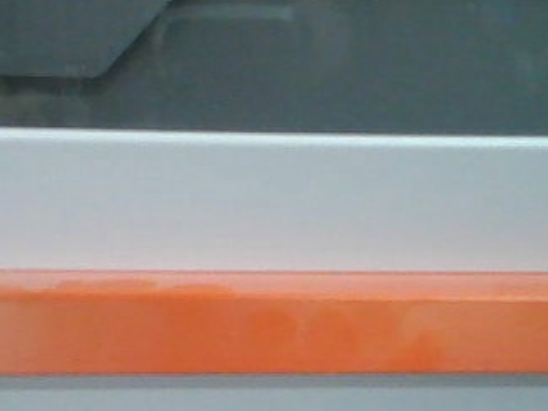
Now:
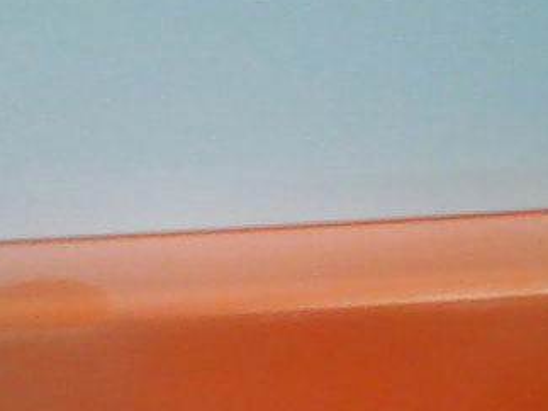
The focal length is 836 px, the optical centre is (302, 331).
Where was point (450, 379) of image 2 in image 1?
[407, 331]
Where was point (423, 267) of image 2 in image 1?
[396, 282]
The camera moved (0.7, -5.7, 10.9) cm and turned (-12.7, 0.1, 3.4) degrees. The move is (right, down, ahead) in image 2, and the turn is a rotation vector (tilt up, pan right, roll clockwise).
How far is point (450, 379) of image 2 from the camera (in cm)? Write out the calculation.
In image 1: (407, 331)
Lens distortion: small
Without the rotation = (407, 331) rotated by (12.7, -0.1, -3.4) degrees = (402, 136)
Disparity in y = 136 − 379 = -243 px
Pixels from centre = 136 − 331 = -195 px
Depth = (focal length × move down − pixels from centre × move ahead) / disparity = (836 × (-5.7) − (-195) × 10.9) / (-243) = (-4765.2 − (-2125.5)) / (-243) = -2639.7 / (-243) = 10.9 cm
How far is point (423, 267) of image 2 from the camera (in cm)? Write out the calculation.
In image 1: (396, 282)
Lens distortion: small
Without the rotation = (396, 282) rotated by (12.7, -0.1, -3.4) degrees = (389, 85)
Disparity in y = 85 − 267 = -182 px
Pixels from centre = 85 − 331 = -246 px
Depth = (focal length × move down − pixels from centre × move ahead) / disparity = (836 × (-5.7) − (-246) × 10.9) / (-182) = (-4765.2 − (-2681.4)) / (-182) = -2083.8 / (-182) = 11.4 cm
